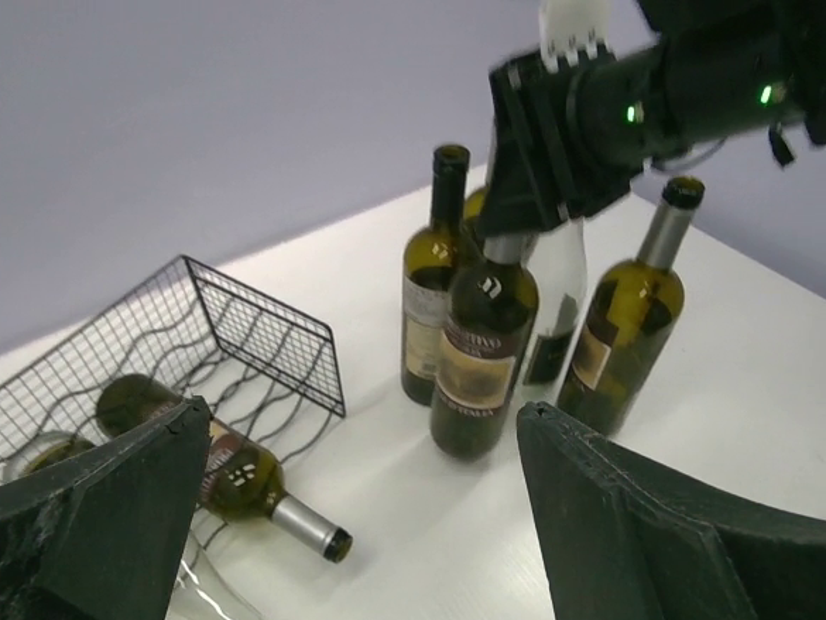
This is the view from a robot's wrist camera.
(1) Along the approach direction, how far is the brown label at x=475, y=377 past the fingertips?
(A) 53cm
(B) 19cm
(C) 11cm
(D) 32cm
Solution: (B) 19cm
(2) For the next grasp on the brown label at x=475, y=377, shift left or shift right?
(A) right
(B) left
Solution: (A) right
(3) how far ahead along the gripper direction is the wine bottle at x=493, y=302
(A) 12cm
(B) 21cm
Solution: (B) 21cm
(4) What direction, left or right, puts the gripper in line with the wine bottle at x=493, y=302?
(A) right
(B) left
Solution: (A) right
